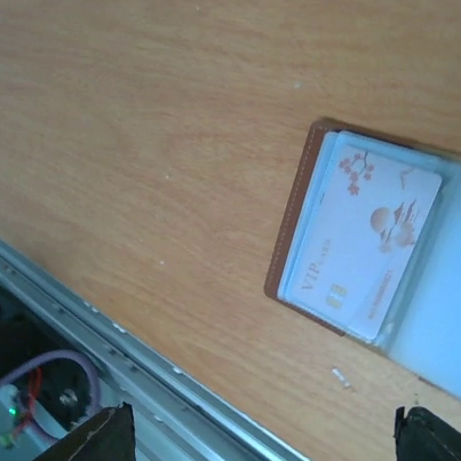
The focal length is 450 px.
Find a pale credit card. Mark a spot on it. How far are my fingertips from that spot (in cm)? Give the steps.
Where the fingertips would meet: pixel (265, 430), depth ~ 9.5 cm
Pale credit card: pixel (373, 206), depth ~ 22.0 cm
Forward = object depth - fingertip depth = 22.0 - 9.5 = 12.5 cm
Right of the fingertips ~ 5.4 cm
Down from the fingertips ~ -6.5 cm
Distance = sqrt(forward**2 + right**2 + down**2) = sqrt(12.5**2 + 5.4**2 + (-6.5)**2) = 15.1 cm
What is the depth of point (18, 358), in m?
0.399
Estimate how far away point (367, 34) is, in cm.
22.6
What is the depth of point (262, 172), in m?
0.269
